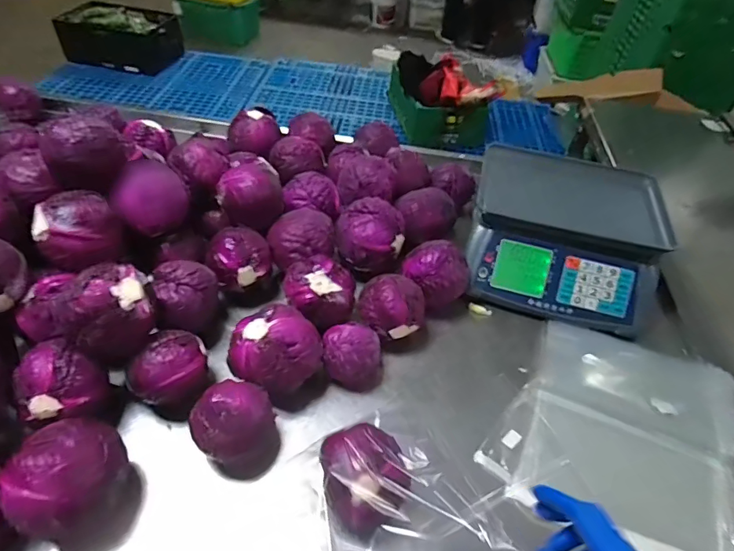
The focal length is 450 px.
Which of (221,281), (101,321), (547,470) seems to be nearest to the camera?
(101,321)

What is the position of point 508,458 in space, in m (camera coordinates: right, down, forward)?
(0.194, 0.252, 0.611)

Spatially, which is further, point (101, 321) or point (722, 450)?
point (722, 450)

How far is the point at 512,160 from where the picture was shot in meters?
0.968

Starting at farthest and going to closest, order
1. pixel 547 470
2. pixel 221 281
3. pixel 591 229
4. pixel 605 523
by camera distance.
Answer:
1. pixel 591 229
2. pixel 221 281
3. pixel 547 470
4. pixel 605 523

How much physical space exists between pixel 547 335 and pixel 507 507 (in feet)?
1.019

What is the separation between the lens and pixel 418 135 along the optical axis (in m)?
2.514

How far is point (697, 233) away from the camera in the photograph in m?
1.587

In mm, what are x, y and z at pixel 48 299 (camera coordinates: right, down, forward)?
(-430, 33, 590)

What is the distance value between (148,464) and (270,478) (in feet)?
0.542

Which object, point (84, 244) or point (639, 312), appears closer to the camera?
point (84, 244)

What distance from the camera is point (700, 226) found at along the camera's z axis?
157.0 cm

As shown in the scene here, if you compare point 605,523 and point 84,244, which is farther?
point 84,244

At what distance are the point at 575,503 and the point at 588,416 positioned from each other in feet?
1.134

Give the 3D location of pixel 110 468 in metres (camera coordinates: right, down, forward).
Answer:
(-0.287, 0.216, 0.484)

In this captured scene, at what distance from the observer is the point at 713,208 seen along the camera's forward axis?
1501mm

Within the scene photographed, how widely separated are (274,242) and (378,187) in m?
0.222

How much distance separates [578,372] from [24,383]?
0.777 m

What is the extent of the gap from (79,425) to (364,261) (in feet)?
1.597

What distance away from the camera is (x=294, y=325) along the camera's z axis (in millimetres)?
610

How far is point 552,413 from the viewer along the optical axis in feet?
2.159

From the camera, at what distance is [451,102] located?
2398 millimetres

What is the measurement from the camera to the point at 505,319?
2.624 ft
